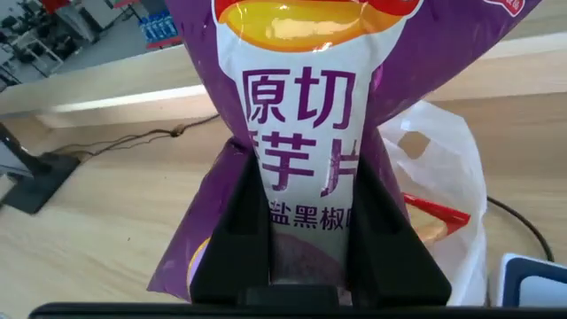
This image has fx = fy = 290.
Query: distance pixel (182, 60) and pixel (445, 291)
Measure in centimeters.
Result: 61.0 centimeters
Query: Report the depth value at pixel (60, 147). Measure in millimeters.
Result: 949 millimeters
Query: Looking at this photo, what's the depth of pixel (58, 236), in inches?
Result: 25.4 inches
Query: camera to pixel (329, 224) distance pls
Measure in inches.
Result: 3.3 inches
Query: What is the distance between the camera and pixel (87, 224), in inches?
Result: 24.9 inches
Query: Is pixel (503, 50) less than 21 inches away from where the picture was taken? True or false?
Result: true
